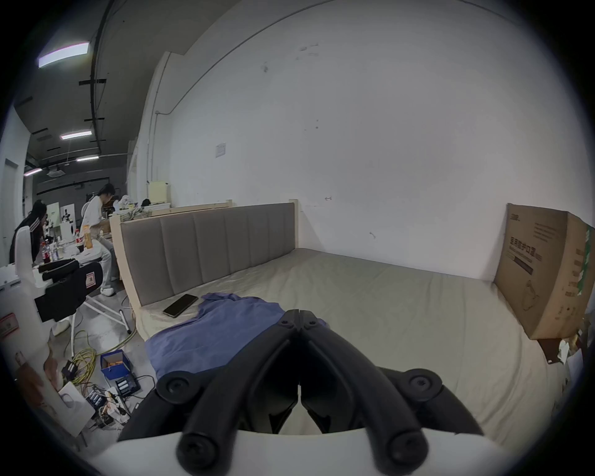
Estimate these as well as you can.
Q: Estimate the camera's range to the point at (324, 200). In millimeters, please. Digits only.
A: 1244
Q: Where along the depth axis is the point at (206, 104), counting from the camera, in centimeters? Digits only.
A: 187.6
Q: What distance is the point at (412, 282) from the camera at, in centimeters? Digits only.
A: 76.5
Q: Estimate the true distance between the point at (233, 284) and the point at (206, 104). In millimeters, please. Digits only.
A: 2661
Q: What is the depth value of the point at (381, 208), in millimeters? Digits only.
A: 1029
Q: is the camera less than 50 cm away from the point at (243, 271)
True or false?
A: false
